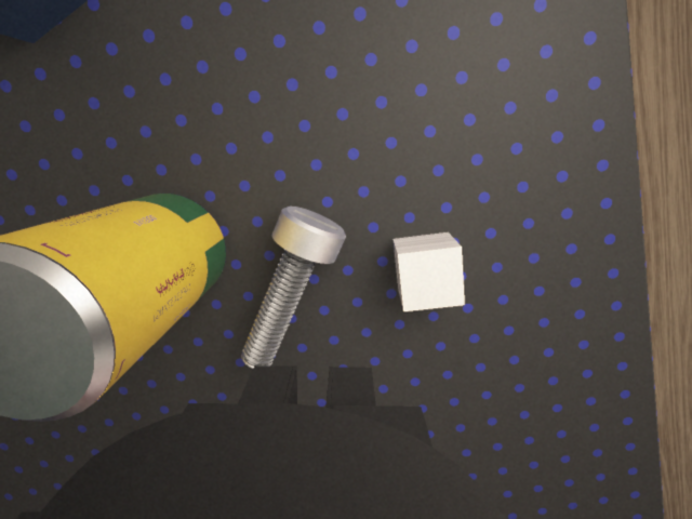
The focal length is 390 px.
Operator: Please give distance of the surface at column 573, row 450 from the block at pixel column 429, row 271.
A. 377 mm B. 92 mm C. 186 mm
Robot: C. 186 mm
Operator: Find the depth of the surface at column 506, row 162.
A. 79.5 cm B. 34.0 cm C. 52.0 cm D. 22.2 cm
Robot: D. 22.2 cm
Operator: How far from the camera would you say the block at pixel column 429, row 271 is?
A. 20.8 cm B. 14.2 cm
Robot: A. 20.8 cm
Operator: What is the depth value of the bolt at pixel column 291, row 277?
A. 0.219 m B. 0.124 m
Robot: A. 0.219 m
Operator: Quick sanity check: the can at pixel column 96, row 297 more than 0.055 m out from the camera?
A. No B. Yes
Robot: B. Yes
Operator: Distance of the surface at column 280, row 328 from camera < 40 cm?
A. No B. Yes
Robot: B. Yes
